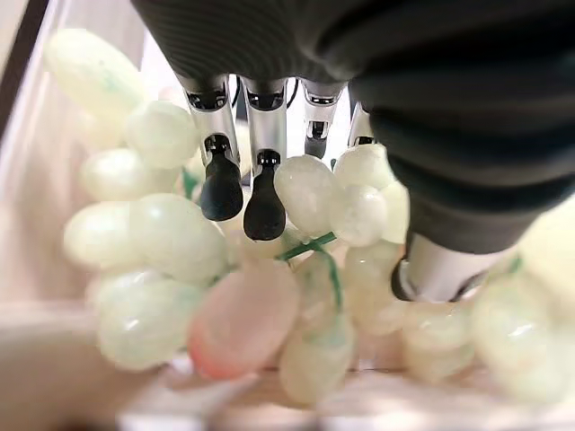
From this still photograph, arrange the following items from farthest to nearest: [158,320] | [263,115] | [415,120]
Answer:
[263,115]
[158,320]
[415,120]

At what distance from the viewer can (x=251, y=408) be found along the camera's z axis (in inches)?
4.16

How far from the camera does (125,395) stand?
0.103 metres

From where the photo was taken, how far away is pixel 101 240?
4.04 inches

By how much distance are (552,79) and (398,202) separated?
7.3 cm

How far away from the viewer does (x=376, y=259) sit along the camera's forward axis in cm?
10.5

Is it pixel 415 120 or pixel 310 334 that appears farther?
pixel 310 334

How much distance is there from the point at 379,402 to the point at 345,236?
0.213ft

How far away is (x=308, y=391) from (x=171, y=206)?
0.265 ft

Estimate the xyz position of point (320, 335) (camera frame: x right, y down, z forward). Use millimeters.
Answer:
(10, 36, 100)

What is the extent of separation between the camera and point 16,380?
0.098 meters

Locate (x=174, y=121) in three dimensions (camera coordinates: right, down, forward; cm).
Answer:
(-4.6, -4.5, 11.2)

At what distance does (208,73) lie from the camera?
3.28 inches

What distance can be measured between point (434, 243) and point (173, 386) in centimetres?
10.3

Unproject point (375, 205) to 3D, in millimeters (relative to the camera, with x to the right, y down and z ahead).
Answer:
(32, -11, 107)

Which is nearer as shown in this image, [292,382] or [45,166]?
[292,382]

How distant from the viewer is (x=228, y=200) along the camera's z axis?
4.46 inches

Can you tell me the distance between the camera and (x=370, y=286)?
0.102 meters

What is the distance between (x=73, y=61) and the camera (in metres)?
0.105

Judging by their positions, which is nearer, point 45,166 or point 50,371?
point 50,371

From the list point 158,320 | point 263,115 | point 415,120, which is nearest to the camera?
point 415,120

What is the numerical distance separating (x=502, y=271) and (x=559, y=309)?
0.106 feet
